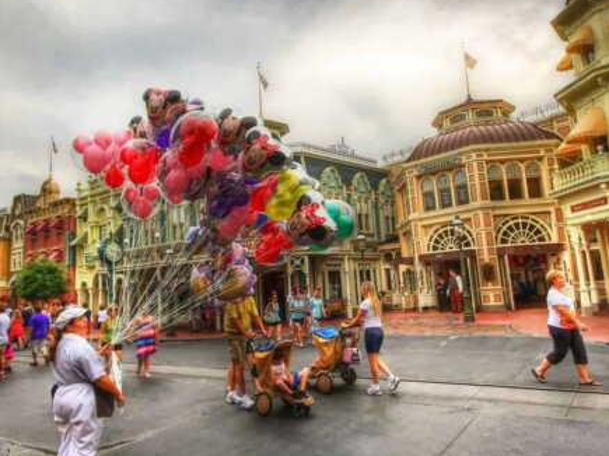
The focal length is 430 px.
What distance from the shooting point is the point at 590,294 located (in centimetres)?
1785

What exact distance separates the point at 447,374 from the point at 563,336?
2.17 m

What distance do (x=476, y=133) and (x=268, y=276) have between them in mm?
14247

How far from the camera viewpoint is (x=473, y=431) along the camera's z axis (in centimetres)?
545

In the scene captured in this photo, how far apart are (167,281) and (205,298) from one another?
963 millimetres

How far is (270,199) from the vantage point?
6.63 m

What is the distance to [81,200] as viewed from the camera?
33695mm

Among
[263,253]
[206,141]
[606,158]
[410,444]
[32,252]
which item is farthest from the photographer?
[32,252]

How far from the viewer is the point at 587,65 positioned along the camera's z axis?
17980 millimetres

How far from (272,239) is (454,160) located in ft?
63.5

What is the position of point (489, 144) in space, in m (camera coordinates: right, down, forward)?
(9.71, -4.44, 23.23)

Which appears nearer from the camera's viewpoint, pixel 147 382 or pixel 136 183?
pixel 136 183

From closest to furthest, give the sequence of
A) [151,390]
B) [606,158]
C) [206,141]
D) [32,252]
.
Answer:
[206,141] → [151,390] → [606,158] → [32,252]

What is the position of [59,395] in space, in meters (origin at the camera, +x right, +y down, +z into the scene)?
(-2.28, 1.55, 4.00)

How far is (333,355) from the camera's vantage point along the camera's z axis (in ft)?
25.3

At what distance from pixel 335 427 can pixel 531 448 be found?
228cm

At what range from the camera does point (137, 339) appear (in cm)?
1015

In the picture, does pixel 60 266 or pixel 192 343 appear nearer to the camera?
pixel 192 343

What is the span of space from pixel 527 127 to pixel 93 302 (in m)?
32.4

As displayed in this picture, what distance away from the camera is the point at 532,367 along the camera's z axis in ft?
28.5

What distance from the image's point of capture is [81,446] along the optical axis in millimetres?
3922

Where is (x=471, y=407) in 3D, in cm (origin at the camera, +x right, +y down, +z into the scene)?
(236, 256, 639)
